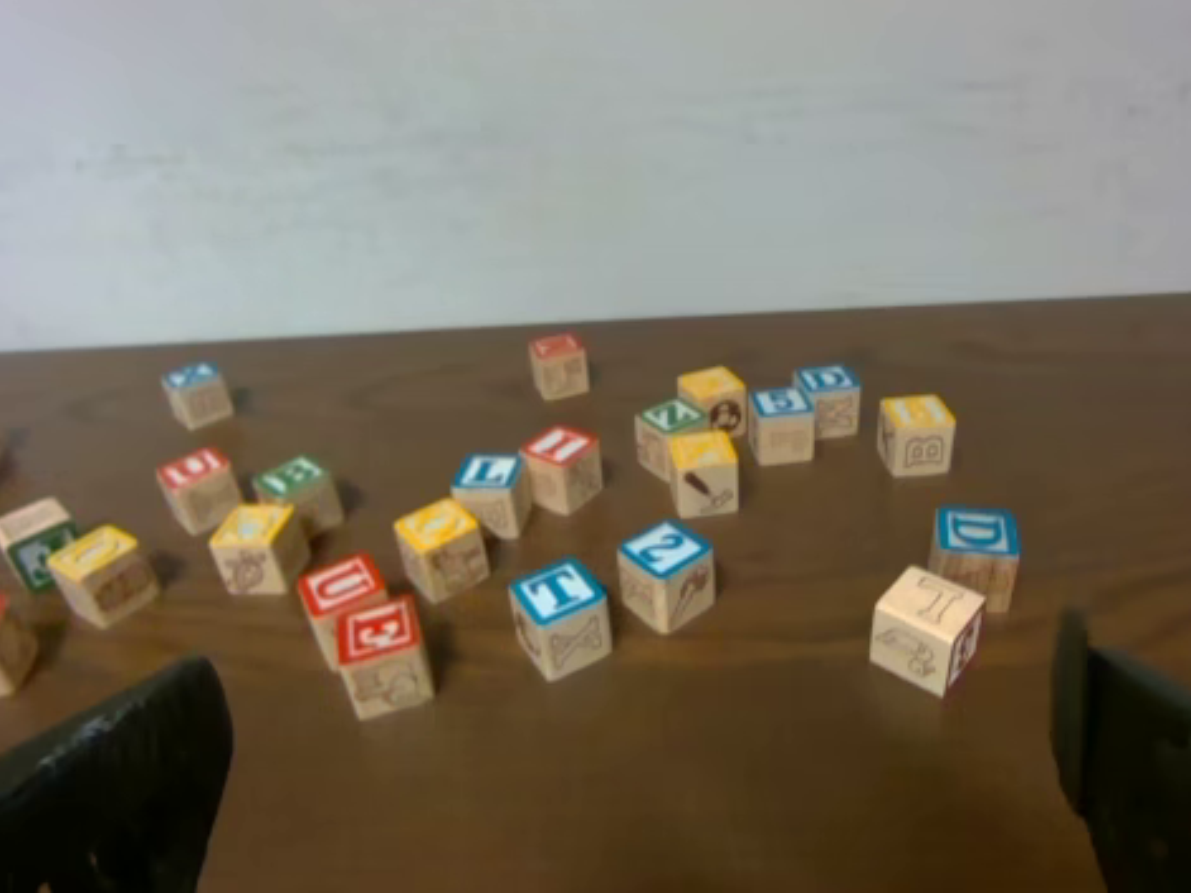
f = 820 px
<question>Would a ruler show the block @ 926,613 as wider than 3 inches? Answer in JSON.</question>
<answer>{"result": false}</answer>
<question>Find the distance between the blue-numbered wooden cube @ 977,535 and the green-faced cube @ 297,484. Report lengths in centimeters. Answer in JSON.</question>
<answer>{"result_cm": 31.5}</answer>
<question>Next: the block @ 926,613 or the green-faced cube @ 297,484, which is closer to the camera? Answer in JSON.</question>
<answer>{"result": "block"}</answer>
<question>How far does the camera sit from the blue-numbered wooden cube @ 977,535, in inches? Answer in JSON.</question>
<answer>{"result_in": 13.1}</answer>
